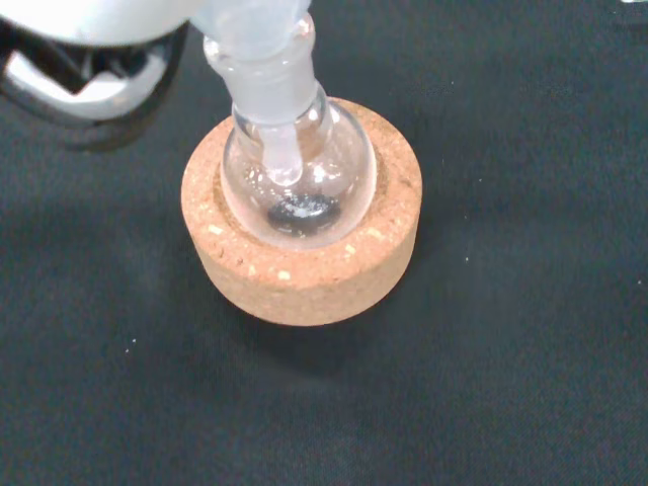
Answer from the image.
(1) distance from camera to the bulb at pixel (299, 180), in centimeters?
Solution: 19.1 cm
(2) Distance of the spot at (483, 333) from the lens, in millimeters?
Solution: 207 mm
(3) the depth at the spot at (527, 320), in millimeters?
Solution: 209 mm
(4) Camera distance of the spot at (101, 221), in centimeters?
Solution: 23.8 cm
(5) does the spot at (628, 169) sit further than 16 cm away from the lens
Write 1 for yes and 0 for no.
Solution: 1
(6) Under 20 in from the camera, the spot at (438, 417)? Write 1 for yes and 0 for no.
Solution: 1
